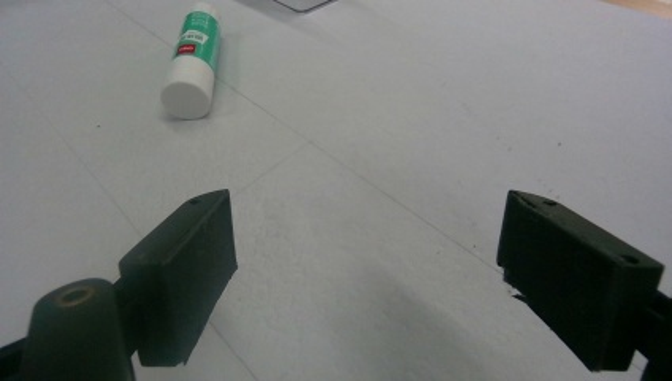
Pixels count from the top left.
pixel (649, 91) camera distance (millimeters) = 221
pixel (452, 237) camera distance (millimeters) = 154
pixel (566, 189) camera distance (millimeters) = 172
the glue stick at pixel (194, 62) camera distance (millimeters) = 191
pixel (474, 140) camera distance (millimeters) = 191
